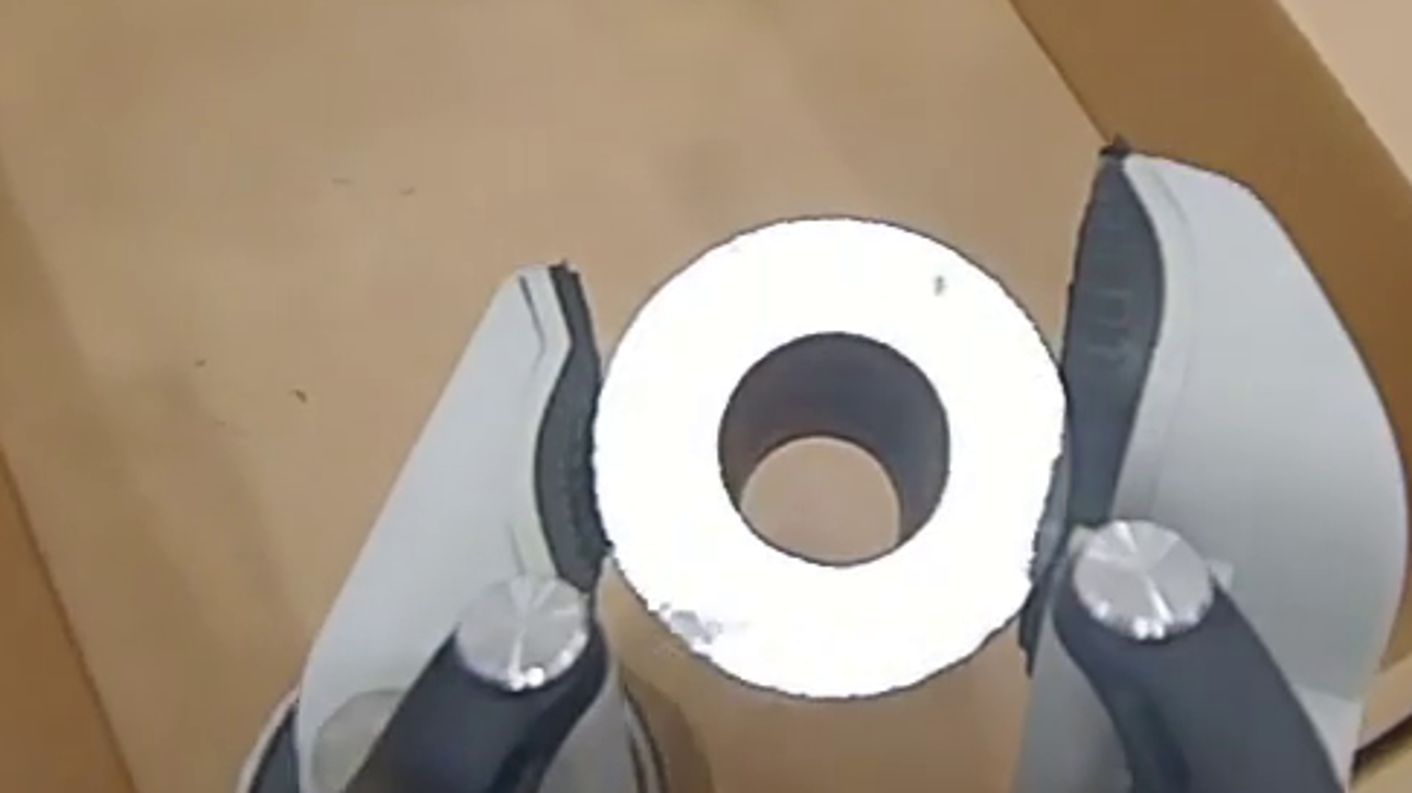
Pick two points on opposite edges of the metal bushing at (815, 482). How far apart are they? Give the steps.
Real size ≈ 4.0 cm
Opposite edges: (769, 692), (874, 221)
Size in pixels = √((874 − 769)² + (692 − 221)²) = 483 px
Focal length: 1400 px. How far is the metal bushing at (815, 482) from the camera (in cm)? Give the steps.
Depth = focal length × real size ÷ size in pixels = 1400 × 4.0 ÷ 483 = 11.6 cm
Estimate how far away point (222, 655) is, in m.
0.229
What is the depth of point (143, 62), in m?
0.263
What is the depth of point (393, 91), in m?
0.261
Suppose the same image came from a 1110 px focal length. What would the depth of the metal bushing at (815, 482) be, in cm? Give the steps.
Depth = focal length × real size ÷ size in pixels = 1110 × 4.0 ÷ 483 = 9.2 cm
